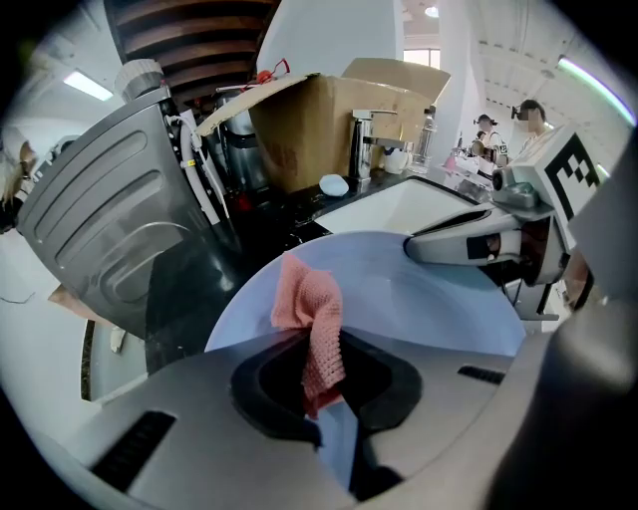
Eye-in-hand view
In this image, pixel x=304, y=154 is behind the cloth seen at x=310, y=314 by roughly 26.9 cm.
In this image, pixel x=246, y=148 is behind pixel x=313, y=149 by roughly 56.3 cm.
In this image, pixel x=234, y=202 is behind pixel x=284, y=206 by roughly 40.0 cm.
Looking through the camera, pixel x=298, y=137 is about 34.5 cm away.
